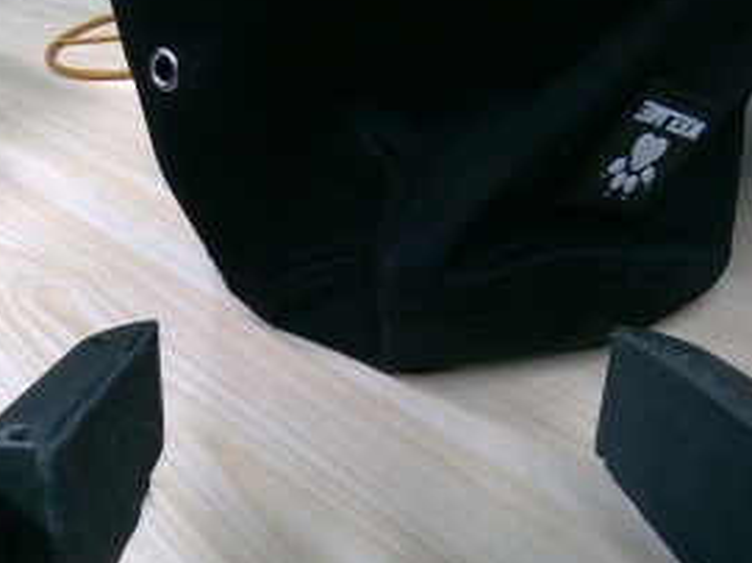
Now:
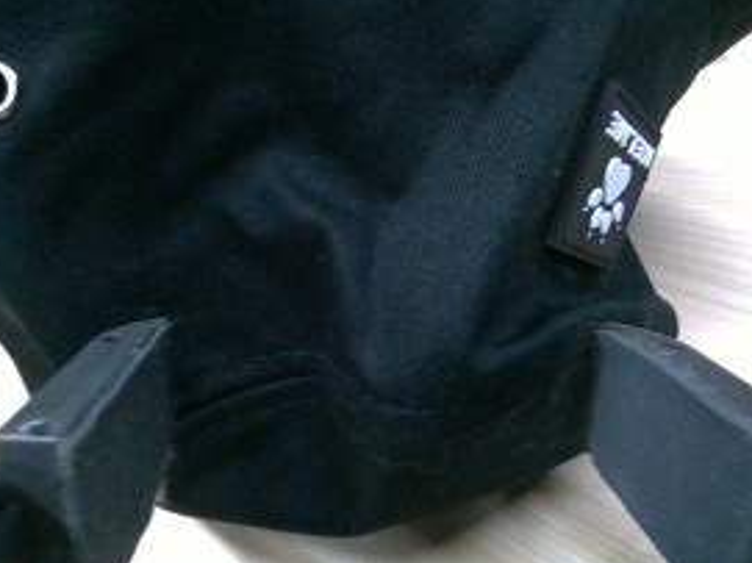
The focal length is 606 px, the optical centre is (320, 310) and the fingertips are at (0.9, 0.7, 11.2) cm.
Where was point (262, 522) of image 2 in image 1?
[325, 343]
